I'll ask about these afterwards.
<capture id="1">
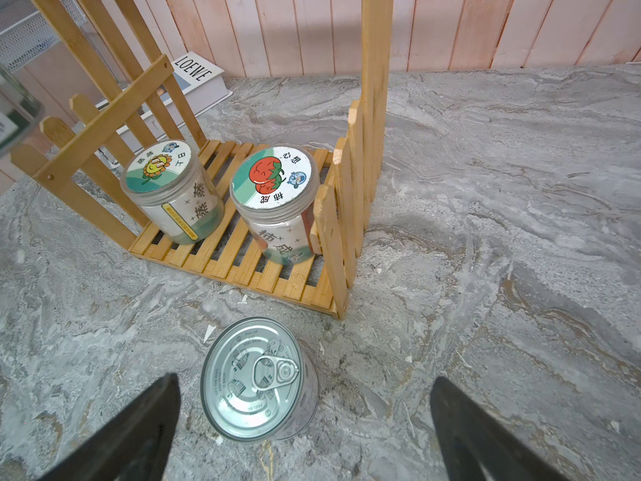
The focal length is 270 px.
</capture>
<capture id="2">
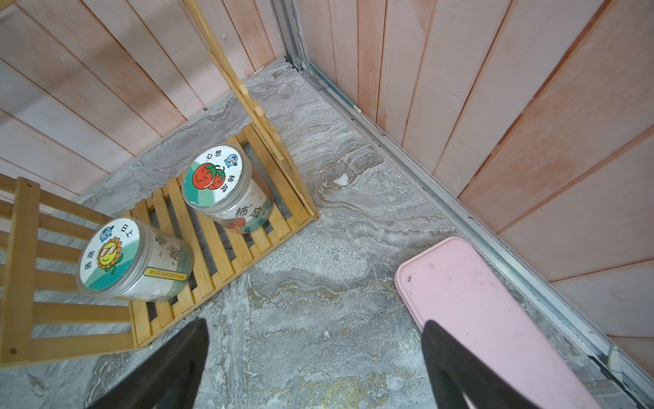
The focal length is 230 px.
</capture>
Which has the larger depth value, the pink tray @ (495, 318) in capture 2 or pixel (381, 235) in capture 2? pixel (381, 235) in capture 2
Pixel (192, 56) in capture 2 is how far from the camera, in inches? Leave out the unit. 16.9
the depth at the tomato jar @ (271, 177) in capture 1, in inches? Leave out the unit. 9.7
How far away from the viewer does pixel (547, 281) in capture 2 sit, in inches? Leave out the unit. 10.9
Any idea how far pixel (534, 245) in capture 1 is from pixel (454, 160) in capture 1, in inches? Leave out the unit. 5.4
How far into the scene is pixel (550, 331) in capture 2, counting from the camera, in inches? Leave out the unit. 9.4
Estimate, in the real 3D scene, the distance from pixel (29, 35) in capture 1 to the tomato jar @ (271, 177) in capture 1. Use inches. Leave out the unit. 24.9
